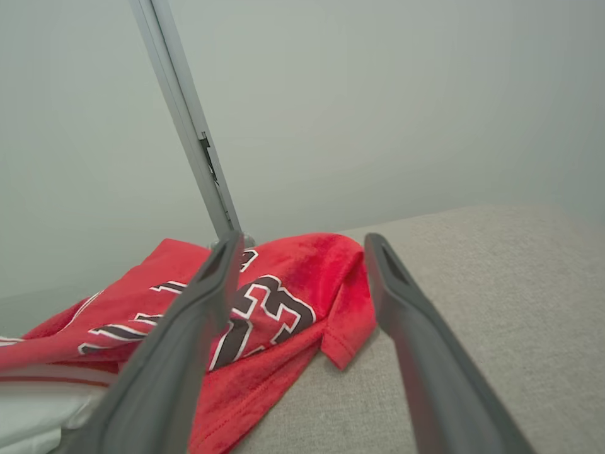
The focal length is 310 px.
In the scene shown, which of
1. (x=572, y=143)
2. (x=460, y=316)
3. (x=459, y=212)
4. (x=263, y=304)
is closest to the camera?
(x=263, y=304)

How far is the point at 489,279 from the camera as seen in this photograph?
0.948ft

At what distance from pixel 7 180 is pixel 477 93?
105.4cm

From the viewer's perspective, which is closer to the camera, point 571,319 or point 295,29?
point 571,319

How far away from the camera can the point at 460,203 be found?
0.715 m

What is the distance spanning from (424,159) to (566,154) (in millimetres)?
319

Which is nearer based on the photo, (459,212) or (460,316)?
(460,316)

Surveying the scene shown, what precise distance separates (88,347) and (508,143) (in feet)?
2.567

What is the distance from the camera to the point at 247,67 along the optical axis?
0.594 m

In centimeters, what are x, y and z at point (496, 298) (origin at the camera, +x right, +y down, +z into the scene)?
(17.1, 6.3, 26.6)

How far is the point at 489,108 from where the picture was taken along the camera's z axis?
618 millimetres

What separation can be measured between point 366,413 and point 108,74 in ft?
2.367

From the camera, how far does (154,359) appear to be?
0.064 m

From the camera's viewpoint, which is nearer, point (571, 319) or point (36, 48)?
point (571, 319)

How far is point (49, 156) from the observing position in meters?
0.671

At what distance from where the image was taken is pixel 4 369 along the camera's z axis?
7.91 inches

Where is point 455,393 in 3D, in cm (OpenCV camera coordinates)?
(2.9, 3.1, 5.7)

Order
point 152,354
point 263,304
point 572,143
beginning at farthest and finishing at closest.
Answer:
point 572,143
point 263,304
point 152,354

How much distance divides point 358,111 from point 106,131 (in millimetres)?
532

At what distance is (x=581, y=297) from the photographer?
249mm

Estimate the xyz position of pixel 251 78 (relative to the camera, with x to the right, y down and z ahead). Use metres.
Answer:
(-0.100, -0.292, 0.602)

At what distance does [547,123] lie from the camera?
0.628m
